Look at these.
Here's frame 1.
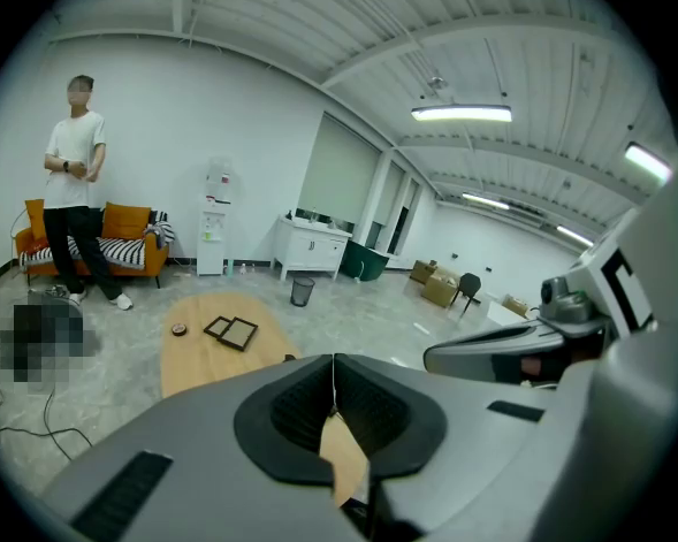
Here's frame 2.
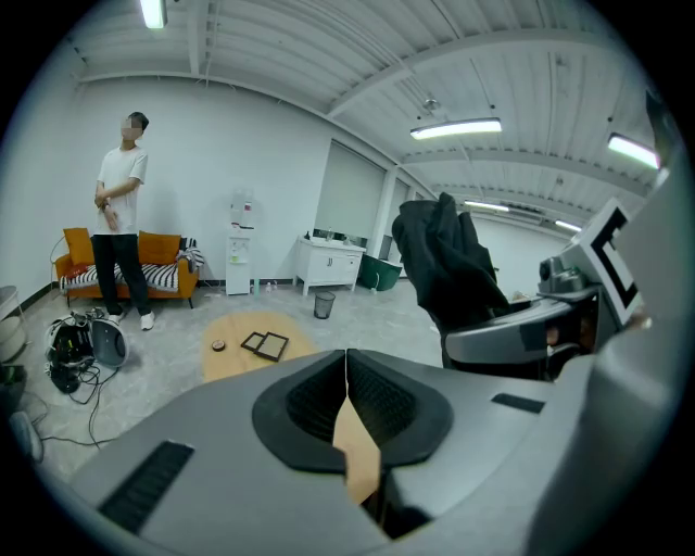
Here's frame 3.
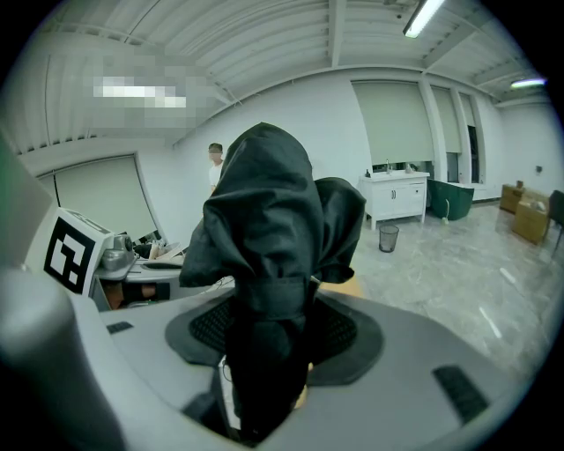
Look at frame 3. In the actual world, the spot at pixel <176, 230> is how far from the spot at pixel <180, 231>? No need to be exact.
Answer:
It's about 9 centimeters.
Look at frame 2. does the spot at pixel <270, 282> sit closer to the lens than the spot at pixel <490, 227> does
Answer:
Yes.
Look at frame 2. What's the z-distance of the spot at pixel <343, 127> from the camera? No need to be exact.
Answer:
Depth: 200 centimeters.
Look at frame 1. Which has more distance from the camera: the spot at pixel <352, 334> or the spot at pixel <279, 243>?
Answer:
That would be the spot at pixel <279, 243>.
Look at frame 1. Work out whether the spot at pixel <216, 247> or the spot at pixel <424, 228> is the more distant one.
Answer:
The spot at pixel <424, 228> lies farther out.
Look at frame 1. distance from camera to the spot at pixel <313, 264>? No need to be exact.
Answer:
239 centimeters.
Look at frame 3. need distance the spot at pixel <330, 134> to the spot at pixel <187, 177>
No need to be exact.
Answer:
About 310 centimeters apart.
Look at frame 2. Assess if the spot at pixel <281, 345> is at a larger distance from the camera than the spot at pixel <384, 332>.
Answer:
No.
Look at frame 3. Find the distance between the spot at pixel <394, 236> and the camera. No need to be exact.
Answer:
It's roughly 115 centimeters from the lens.
